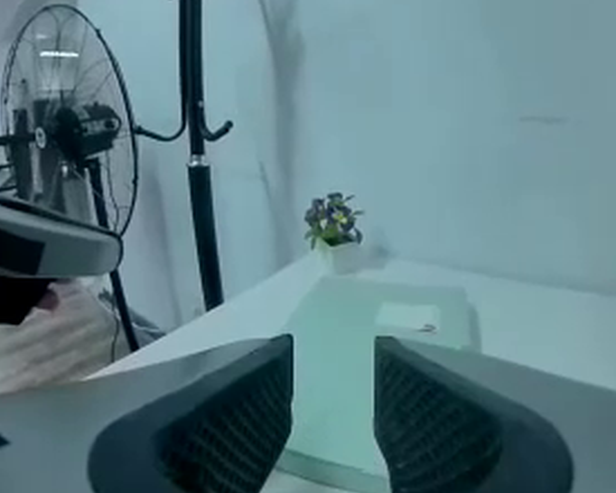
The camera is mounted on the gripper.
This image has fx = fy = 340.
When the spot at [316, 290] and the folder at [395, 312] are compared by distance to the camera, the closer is the folder at [395, 312].
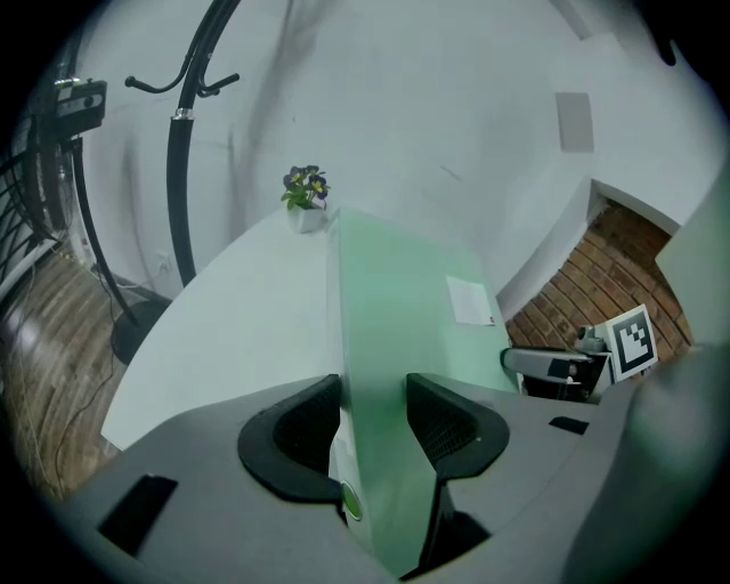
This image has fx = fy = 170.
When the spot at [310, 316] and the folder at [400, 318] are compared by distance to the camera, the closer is the folder at [400, 318].
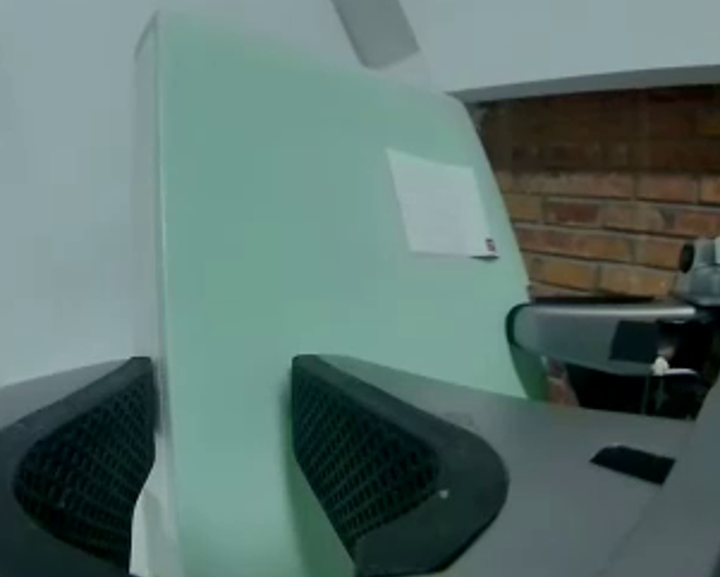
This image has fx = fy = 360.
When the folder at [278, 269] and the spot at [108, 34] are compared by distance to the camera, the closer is the folder at [278, 269].
